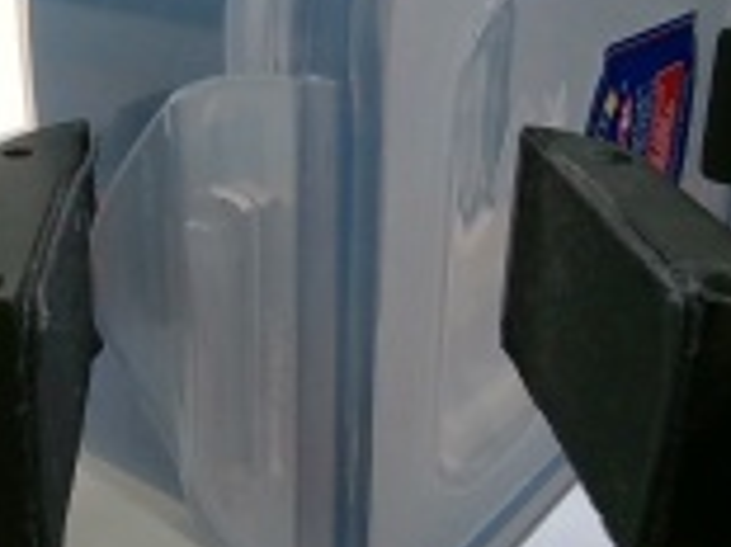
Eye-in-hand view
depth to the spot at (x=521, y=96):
13.1cm.
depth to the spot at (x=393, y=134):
9.8cm.
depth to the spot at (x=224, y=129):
9.7cm.
